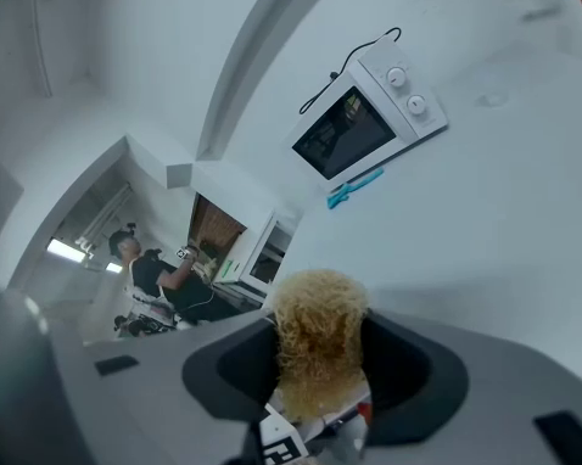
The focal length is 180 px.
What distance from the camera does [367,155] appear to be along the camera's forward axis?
44.8 centimetres

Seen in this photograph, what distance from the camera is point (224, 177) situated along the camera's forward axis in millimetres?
1451

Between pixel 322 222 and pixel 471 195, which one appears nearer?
pixel 471 195

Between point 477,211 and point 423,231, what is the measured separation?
3.52 inches

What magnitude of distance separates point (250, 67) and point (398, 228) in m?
1.05

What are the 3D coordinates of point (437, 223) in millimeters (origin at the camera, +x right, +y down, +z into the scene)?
(223, -11, 227)

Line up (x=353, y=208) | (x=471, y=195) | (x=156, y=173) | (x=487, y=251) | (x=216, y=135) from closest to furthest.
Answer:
(x=487, y=251) → (x=471, y=195) → (x=353, y=208) → (x=216, y=135) → (x=156, y=173)

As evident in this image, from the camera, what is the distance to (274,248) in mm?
2054

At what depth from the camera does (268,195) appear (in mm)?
1589

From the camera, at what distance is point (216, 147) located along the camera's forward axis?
1.35 metres

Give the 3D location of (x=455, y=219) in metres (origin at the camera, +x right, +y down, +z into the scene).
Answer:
(0.236, -0.015, 0.201)

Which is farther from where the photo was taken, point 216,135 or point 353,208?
point 216,135

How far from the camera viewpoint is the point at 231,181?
4.837 feet

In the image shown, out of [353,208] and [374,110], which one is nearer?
[374,110]

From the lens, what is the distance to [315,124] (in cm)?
43.9

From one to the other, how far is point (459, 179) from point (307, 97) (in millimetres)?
840

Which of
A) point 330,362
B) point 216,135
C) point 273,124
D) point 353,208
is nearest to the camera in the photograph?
point 330,362

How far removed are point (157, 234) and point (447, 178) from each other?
5131mm

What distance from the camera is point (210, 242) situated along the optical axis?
131.21 inches

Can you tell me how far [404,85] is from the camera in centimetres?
26.1

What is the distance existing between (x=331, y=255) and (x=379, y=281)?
0.17 metres

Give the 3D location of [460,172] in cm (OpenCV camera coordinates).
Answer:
(28.8, -10.1, 22.4)

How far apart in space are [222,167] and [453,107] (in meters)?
1.53
